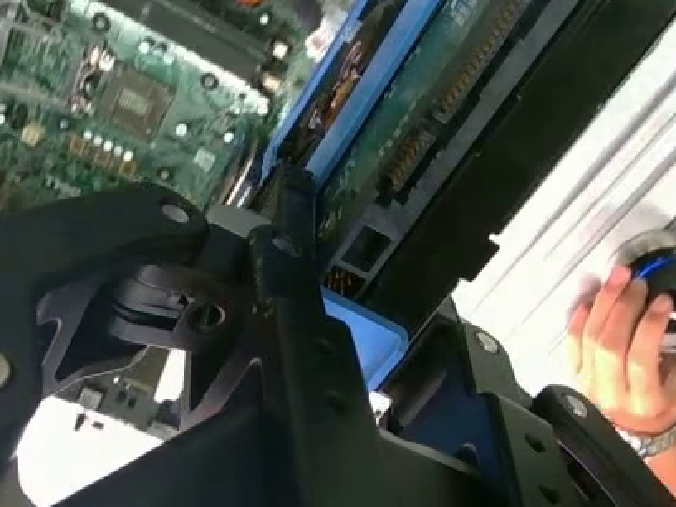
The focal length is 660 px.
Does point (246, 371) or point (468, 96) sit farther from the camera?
point (468, 96)
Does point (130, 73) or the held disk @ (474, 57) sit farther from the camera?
point (130, 73)
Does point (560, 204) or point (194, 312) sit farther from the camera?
point (560, 204)
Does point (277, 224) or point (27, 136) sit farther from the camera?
point (27, 136)
